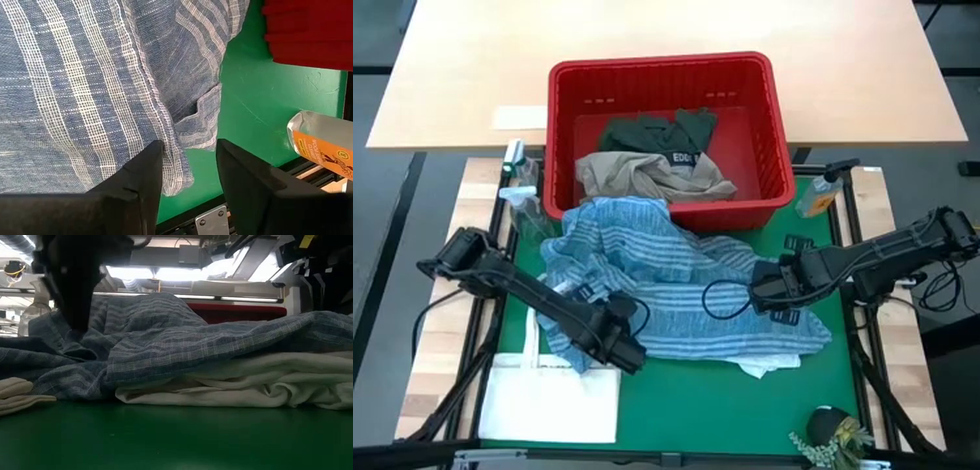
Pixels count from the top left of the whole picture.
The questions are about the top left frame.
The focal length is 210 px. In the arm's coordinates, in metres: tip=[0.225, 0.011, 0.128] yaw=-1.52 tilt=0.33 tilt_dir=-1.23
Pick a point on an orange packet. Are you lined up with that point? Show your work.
Orange packet: at (325, 147)
Spot straight below the gripper: (137, 102)
Offset right in the picture ≈ 0.248 m
Offset up in the picture ≈ -0.068 m
Picture right, in the arm's axes = (cos(yaw), sin(yaw)) = (cos(-1.52), sin(-1.52)) = (0.051, -0.999)
Picture up, in the arm's axes = (-sin(yaw), cos(yaw)) = (0.999, 0.051)
Move = offset right × picture right + offset up × picture up = 0.248 × (0.051, -0.999) + (-0.068) × (0.999, 0.051) = (-0.055, -0.251) m
Goal = tip + move = (0.225, 0.011) + (-0.055, -0.251) = (0.170, -0.240) m
Length of the move = √((-0.055)² + (-0.251)²) = 0.257 m
Lined up (within 0.02 m)? 0.257 ≥ 0.02, so no
